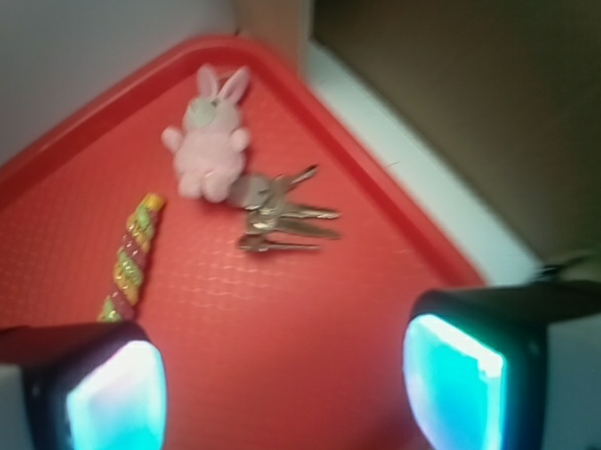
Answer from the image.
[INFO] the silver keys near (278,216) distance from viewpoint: 215 mm
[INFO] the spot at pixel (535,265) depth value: 225 mm
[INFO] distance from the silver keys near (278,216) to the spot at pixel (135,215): 89 mm
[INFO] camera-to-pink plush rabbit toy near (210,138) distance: 199 mm
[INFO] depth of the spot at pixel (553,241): 200 mm
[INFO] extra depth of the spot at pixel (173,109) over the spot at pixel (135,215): 36 mm
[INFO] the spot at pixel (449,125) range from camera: 213 mm
